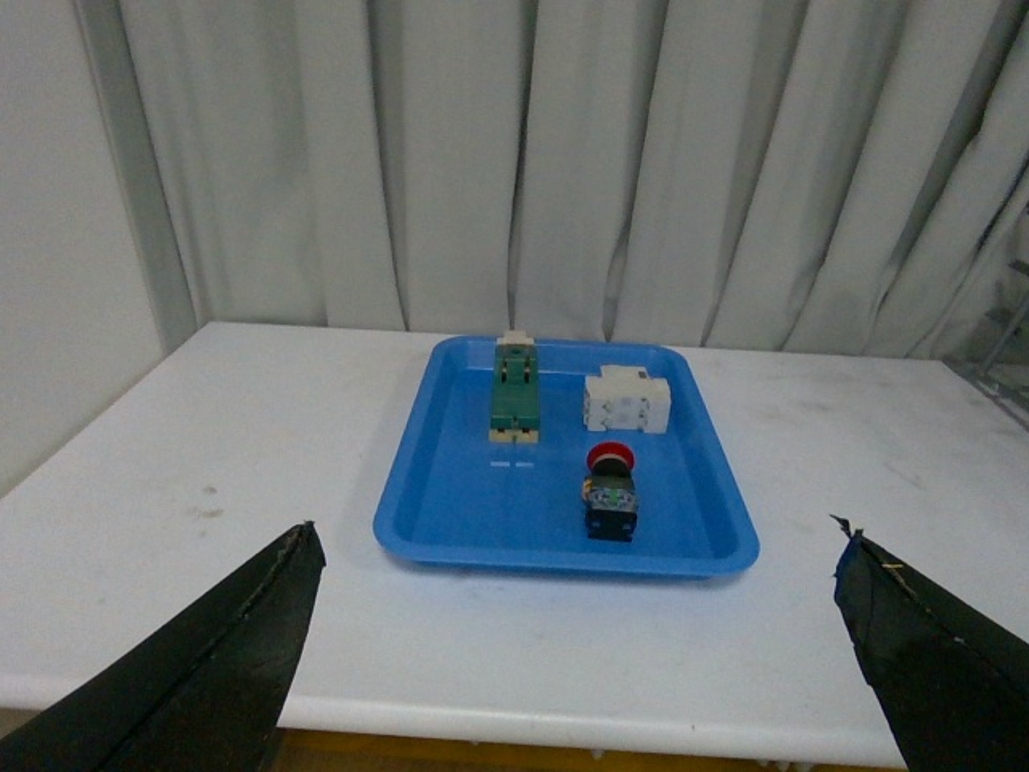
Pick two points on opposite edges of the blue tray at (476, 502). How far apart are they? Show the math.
Real size ≈ 25.5 cm
Edges: (399, 448), (727, 464)
Size in the image = √((727 − 399)² + (464 − 448)²) = 328 px
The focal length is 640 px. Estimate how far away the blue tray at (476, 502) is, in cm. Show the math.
Depth = focal length × real size ÷ size in the image = 640 × 25.5 ÷ 328 = 49.8 cm
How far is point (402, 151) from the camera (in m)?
0.626
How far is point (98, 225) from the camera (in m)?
0.584
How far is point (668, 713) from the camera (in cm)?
35.5
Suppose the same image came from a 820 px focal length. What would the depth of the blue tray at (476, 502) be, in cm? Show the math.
Depth = focal length × real size ÷ size in the image = 820 × 25.5 ÷ 328 = 63.8 cm
